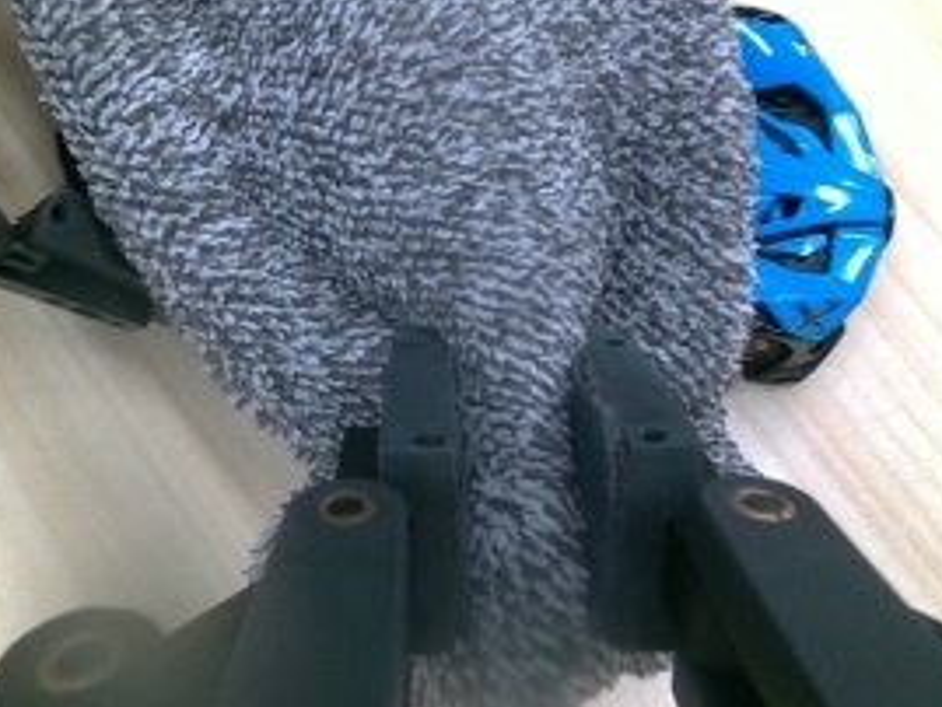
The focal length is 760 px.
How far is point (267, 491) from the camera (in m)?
0.140
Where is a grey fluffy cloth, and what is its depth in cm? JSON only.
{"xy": [407, 120], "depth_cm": 9.2}
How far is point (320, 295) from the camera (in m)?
0.089
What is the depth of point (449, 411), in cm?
7.6
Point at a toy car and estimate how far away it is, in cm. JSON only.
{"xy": [824, 201], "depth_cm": 13.9}
